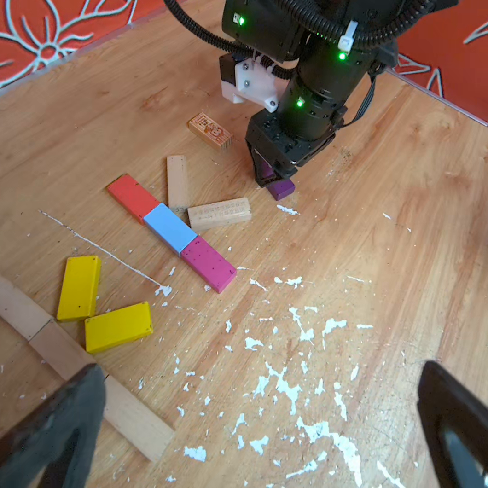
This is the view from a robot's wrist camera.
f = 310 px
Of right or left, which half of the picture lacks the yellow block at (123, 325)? Right
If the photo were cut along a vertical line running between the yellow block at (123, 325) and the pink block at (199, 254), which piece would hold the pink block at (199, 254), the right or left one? Right
